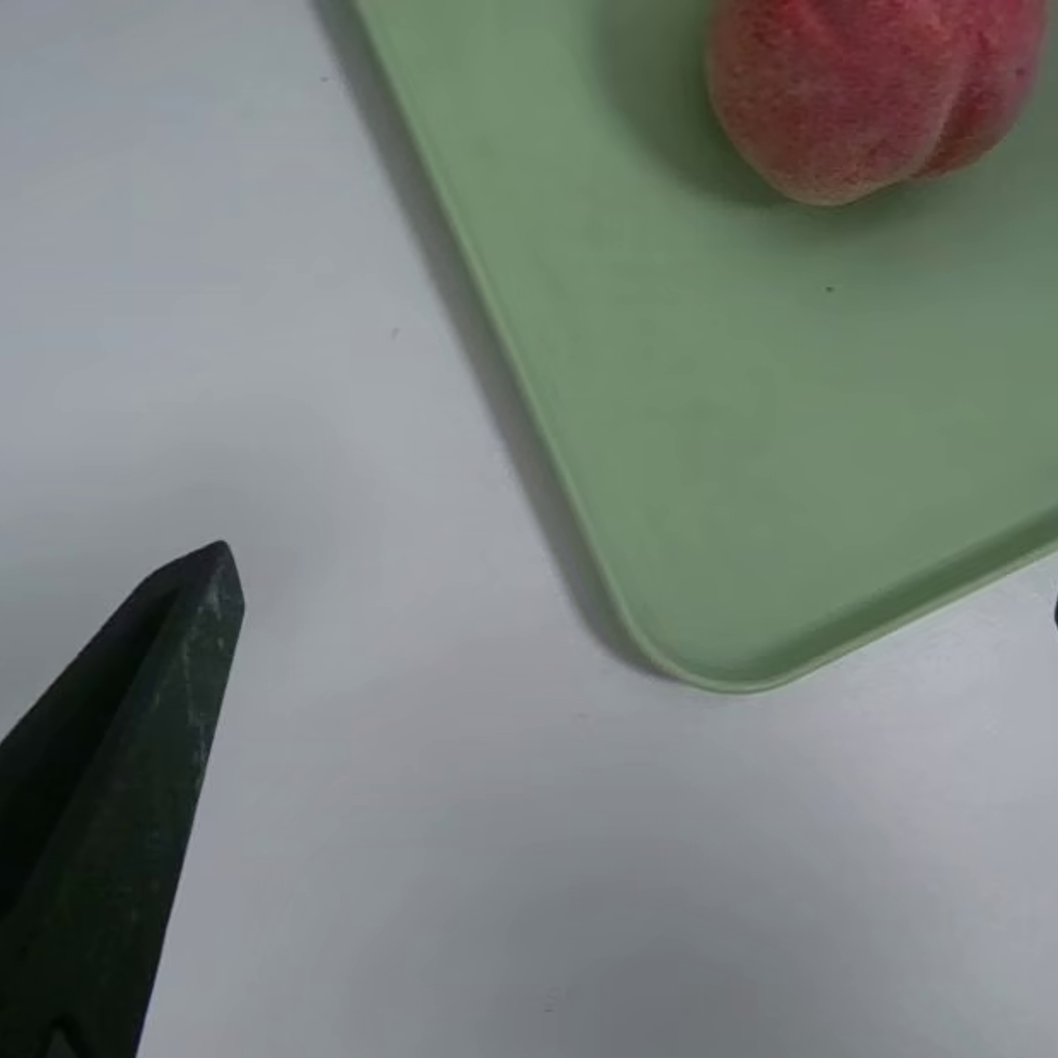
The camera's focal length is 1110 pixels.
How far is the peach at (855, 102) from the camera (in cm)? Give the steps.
Real size: about 6.7 cm
Endpoints: (713, 102), (1024, 102)
Apparent size = 1024 - 713 = 311 px
Distance = focal length * real size / apparent size = 1110 * 6.7 / 311 = 23.9 cm
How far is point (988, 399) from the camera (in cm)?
29.6
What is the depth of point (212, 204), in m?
0.261
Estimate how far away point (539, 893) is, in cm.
28.2
